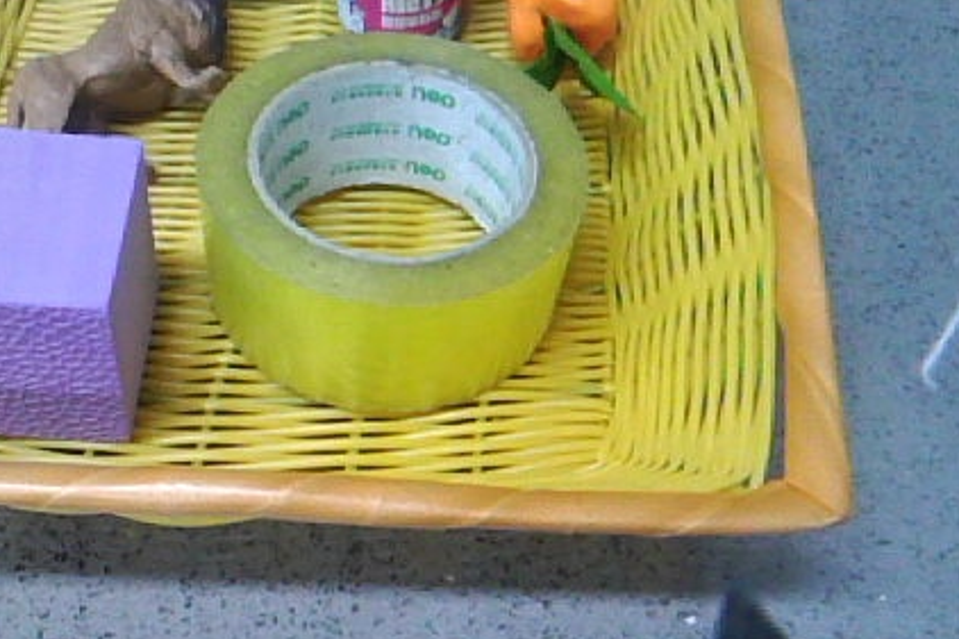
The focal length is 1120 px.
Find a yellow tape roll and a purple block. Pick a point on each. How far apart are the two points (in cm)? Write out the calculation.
Yellow tape roll: at (376, 333), depth ≈ 29.1 cm
Purple block: at (7, 274), depth ≈ 27.1 cm
Offset across the image ≈ 8.9 cm
Depth offset = 29.1 - 27.1 = 2.0 cm
Straight-line distance = √(offset across the image² + depth offset²) = √(8.9² + 2.0²) = 9.1 cm
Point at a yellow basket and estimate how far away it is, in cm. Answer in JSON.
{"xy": [685, 367], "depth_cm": 30.7}
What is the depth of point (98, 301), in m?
0.27
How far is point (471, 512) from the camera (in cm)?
24.1
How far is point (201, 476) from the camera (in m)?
0.24
